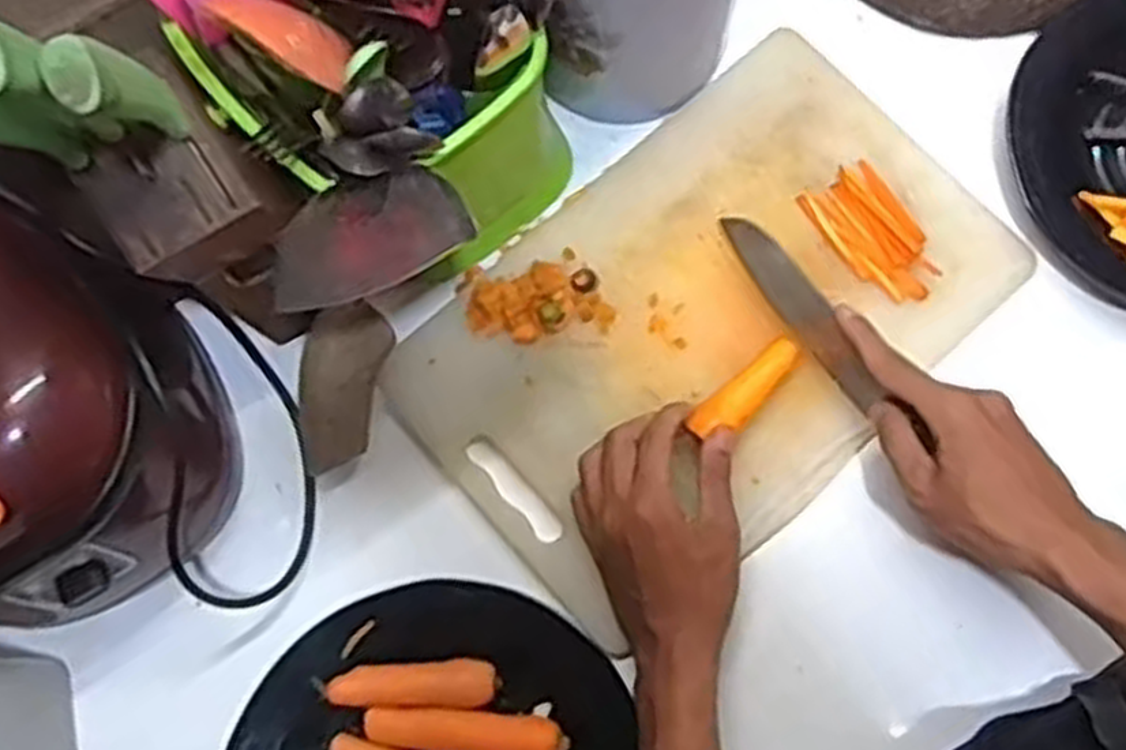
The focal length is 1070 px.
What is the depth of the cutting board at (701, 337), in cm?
65.2
